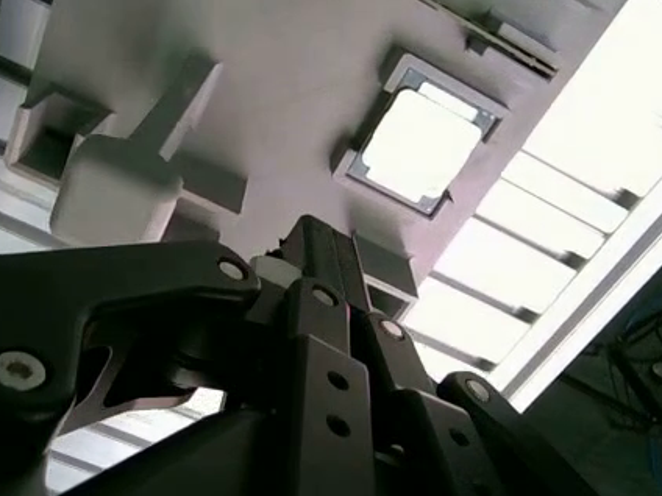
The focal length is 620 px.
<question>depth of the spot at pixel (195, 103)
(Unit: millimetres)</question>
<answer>Roughly 252 millimetres.</answer>
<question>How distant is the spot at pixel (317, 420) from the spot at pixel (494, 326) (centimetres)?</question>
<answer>It comes to 29.7 centimetres.</answer>
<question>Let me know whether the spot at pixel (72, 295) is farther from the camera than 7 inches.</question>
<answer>no</answer>
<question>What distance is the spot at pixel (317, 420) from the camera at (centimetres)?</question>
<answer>It's roughly 8.1 centimetres from the lens.</answer>
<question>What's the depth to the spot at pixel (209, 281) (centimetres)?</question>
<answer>I'd estimate 10.9 centimetres.</answer>
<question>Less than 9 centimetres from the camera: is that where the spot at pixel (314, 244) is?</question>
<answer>no</answer>
